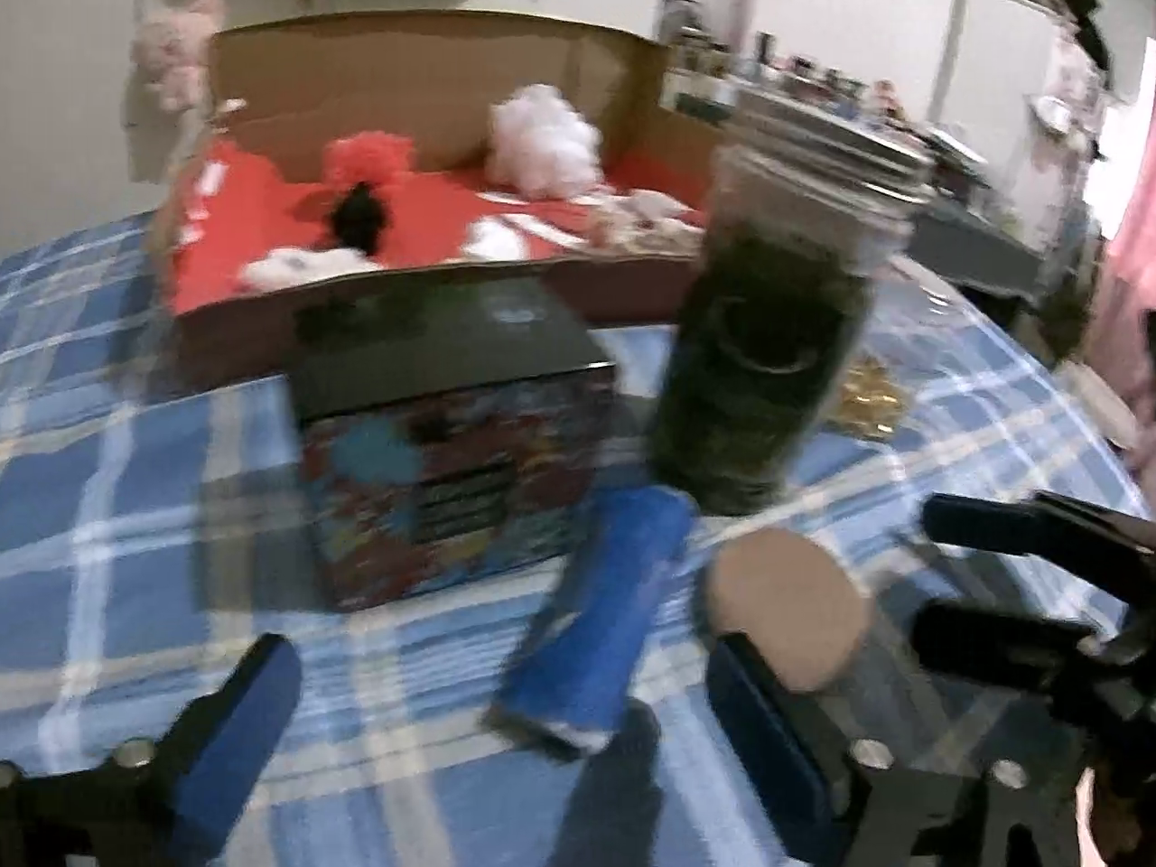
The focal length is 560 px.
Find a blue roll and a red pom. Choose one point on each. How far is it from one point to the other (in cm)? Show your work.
Blue roll: at (568, 686), depth ≈ 11.4 cm
Red pom: at (372, 156), depth ≈ 28.3 cm
Difference across the image ≈ 25.8 cm
Depth difference = 28.3 - 11.4 = 16.9 cm
Straight-line distance = √(difference across the image² + depth difference²) = √(25.8² + 16.9²) = 30.8 cm
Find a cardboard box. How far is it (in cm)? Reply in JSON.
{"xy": [452, 409], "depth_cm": 10.3}
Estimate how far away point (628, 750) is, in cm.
11.8
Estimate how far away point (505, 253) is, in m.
0.241
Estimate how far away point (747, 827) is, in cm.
10.5
